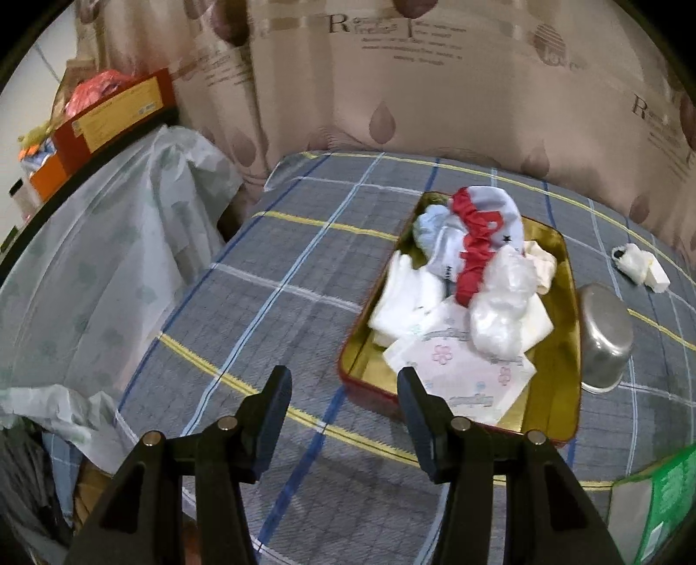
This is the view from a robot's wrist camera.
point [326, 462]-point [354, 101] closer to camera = point [326, 462]
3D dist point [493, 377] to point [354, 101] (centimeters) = 49.3
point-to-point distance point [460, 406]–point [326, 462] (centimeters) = 10.3
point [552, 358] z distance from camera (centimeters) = 18.6
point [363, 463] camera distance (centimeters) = 16.4
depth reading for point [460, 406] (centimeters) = 16.4
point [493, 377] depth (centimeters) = 16.5
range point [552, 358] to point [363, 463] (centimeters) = 18.9
